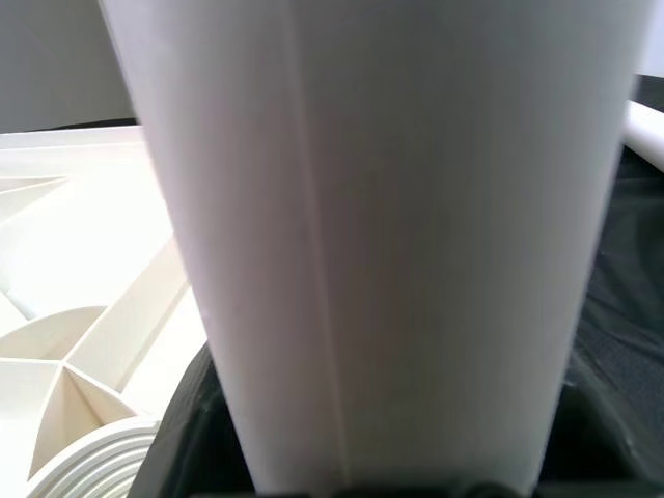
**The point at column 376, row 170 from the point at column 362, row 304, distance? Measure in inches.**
0.6 inches

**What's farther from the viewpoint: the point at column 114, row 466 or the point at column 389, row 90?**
The point at column 114, row 466

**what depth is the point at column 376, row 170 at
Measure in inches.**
1.6 inches

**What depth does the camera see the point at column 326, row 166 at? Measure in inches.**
1.6 inches

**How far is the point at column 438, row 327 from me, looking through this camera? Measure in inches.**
1.9 inches

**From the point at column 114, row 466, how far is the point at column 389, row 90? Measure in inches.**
4.2 inches

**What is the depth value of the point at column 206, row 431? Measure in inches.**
2.4 inches

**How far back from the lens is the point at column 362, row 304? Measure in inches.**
1.9 inches

